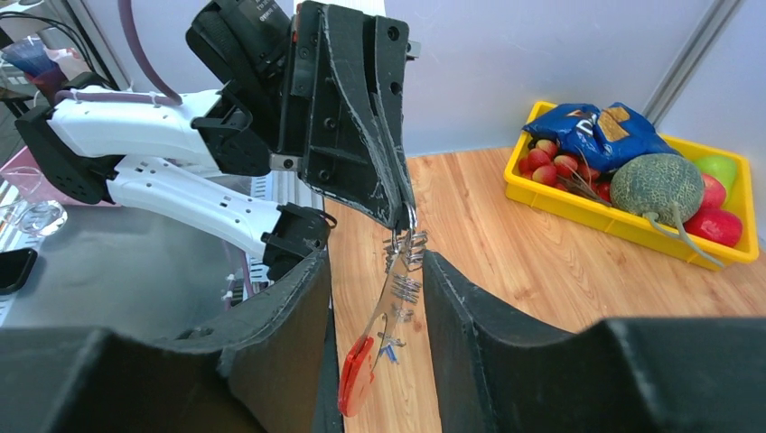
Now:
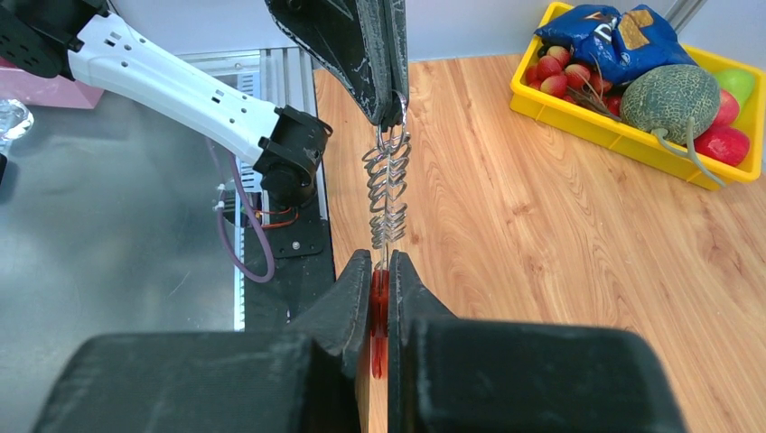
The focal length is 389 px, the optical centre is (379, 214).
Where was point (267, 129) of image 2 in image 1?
[269, 225]
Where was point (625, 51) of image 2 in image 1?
[607, 143]
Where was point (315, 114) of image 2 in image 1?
[321, 207]
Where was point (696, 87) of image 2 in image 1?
[677, 173]
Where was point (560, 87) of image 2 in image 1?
[550, 176]
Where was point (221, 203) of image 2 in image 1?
[230, 293]
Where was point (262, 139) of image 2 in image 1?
[264, 234]
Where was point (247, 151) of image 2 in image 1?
[253, 246]
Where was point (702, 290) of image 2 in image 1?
hidden
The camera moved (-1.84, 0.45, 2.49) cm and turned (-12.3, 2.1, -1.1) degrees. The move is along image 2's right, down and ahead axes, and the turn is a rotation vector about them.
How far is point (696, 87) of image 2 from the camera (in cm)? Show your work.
In image 1: (677, 173)
Lens distortion: small
With the camera's turn undone = (677, 173) rotated by (12.3, -2.1, 1.1) degrees = (669, 93)
Disparity in x = 669 - 696 = -27 px
Pixels from centre = 669 - 379 = 290 px
Depth = (focal length * move right - pixels from centre * move ahead) / disparity = (389 * (-1.84) - 290 * 2.49) / (-27) = (-715.76 - 722.1) / (-27) = -1437.86 / (-27) = 53.3 cm
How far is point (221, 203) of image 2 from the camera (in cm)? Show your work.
In image 1: (230, 293)
Lens distortion: small
With the camera's turn undone = (230, 293) rotated by (12.3, -2.1, 1.1) degrees = (216, 206)
Disparity in x = 216 - 221 = -5 px, too small to triangulate
Depth ≈ 54.5 cm
